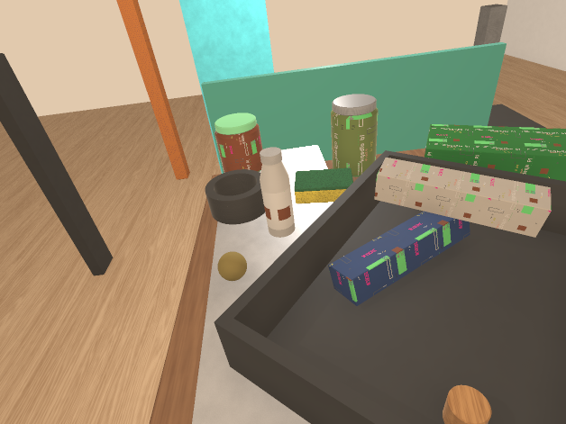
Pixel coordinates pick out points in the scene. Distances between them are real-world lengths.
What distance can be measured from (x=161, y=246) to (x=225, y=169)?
57.38 inches

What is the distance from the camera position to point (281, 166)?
18.88 inches

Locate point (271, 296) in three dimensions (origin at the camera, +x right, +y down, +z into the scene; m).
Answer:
(-0.012, 0.092, 0.370)

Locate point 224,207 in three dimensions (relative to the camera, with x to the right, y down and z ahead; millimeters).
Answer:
(-95, -7, 559)

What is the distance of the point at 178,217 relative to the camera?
224.1 cm

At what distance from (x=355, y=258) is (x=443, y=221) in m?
0.12

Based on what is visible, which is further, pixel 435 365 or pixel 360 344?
pixel 360 344

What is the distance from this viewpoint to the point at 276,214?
0.51m

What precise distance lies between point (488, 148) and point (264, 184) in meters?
0.33

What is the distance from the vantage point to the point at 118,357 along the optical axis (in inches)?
55.91

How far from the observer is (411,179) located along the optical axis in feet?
1.41

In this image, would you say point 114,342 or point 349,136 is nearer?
point 349,136

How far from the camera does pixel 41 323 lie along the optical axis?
1622 mm

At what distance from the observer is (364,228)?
524mm

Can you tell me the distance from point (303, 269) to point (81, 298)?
171.9cm

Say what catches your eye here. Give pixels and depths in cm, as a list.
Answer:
- box [395,255]: 40.0 cm
- ball [232,266]: 44.4 cm
- jar [239,141]: 65.7 cm

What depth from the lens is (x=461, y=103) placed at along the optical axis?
2.756 ft

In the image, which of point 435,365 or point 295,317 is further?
point 295,317
